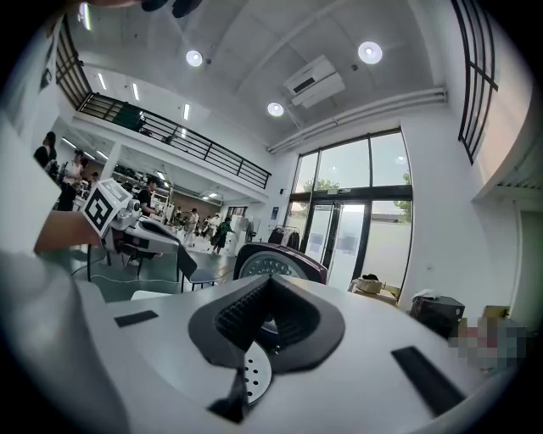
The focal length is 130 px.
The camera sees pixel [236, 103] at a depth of 411.9 cm.
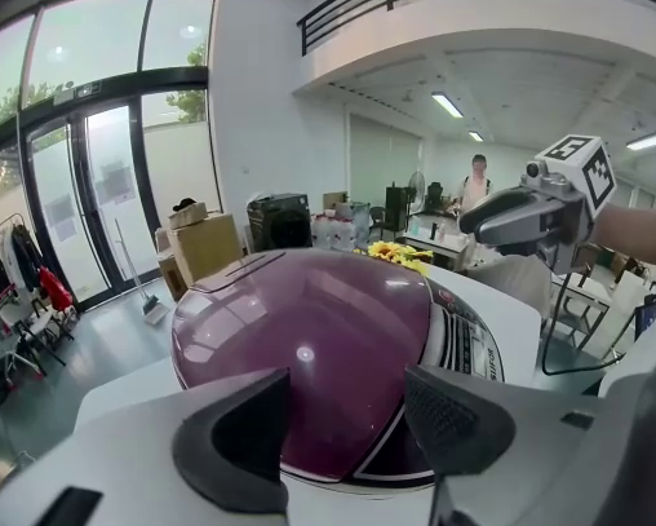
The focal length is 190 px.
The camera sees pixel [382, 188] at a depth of 465.2 cm.
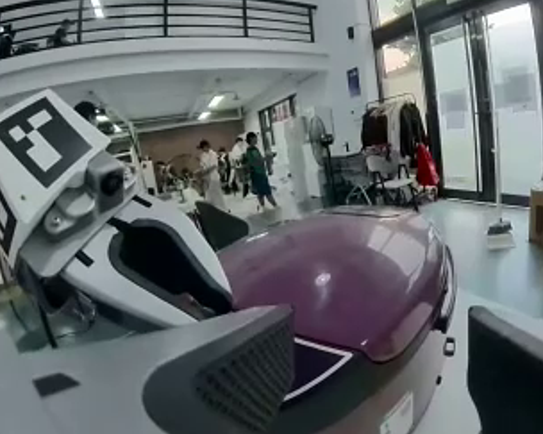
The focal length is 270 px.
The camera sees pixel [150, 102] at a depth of 609.6 cm.
